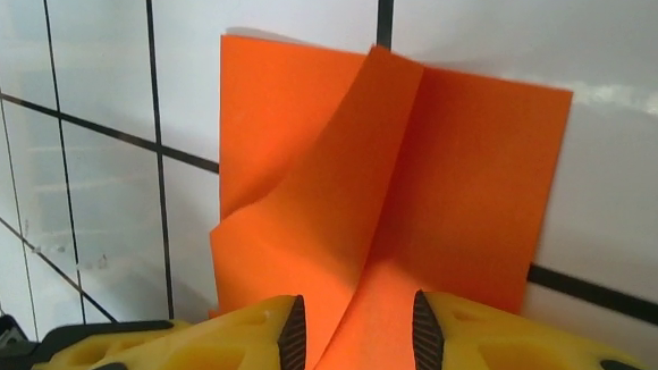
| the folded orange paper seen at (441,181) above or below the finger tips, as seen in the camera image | above |
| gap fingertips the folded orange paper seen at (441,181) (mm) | 33 |
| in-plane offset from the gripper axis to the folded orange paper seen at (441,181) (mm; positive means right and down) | (17, -25) |
